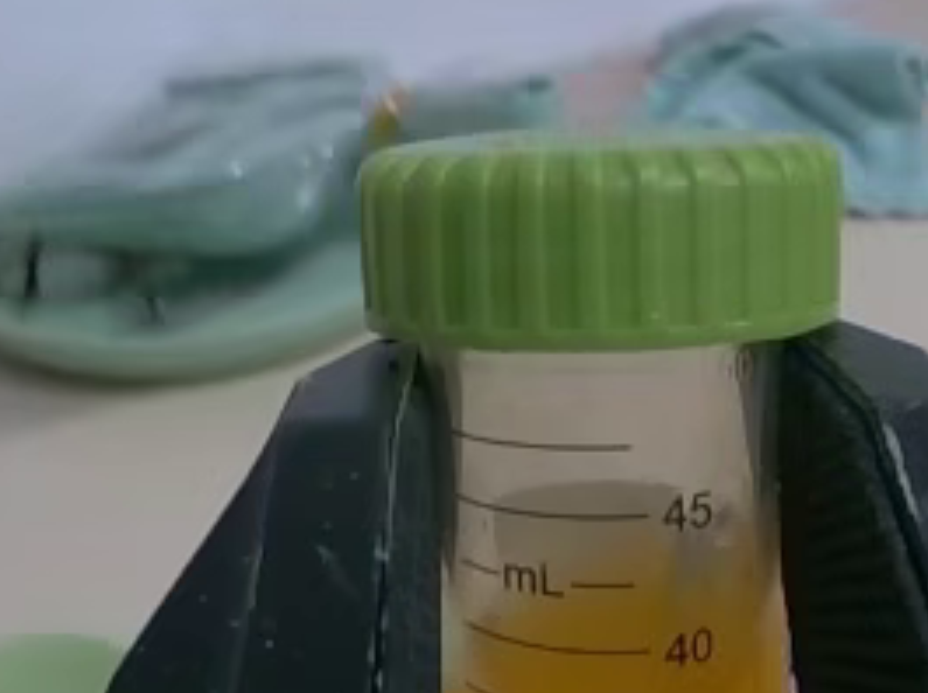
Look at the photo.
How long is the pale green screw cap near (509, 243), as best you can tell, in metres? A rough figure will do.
0.03m
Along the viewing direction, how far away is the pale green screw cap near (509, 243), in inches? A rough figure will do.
3in
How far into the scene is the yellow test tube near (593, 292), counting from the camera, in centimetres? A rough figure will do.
8cm
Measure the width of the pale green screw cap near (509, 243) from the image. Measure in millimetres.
13mm
